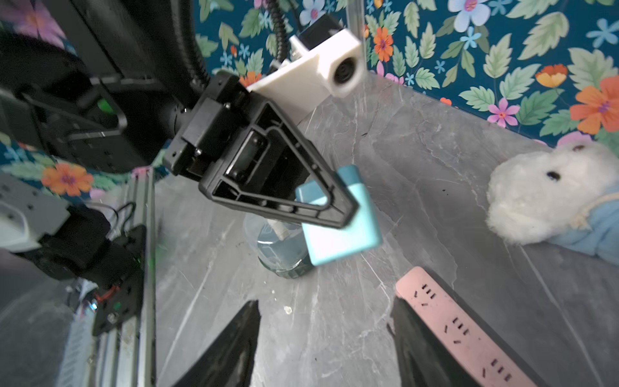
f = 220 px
Find the distance between the pink power strip at (x=462, y=331) and the bench at (x=418, y=168). Measure in metres. Round it. -> The pink power strip at (x=462, y=331) and the bench at (x=418, y=168) are 0.27 metres apart.
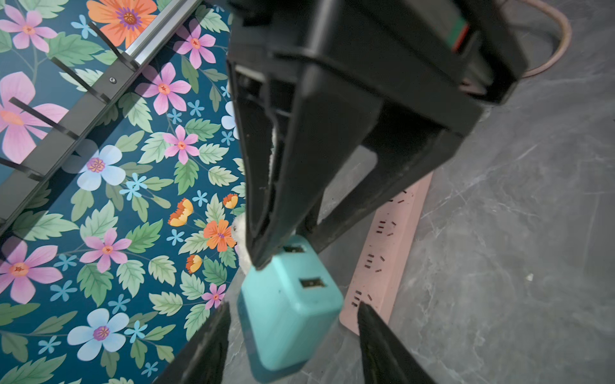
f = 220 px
Find the distance between the pink strip at (x=386, y=239) and point (x=517, y=168). Measure in metres. Round it. -> The pink strip at (x=386, y=239) and point (x=517, y=168) are 0.15 metres apart.
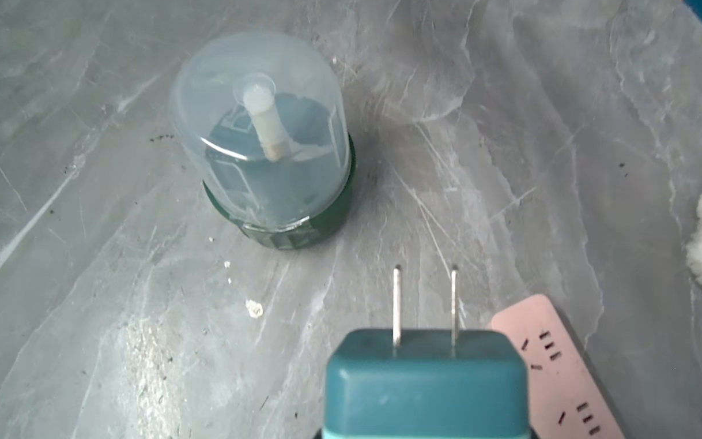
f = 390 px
Find the distance between the teal charger plug at (x=425, y=417) and point (x=279, y=240). Measure in metres. Round it. -> The teal charger plug at (x=425, y=417) and point (x=279, y=240) are 0.19 metres apart.
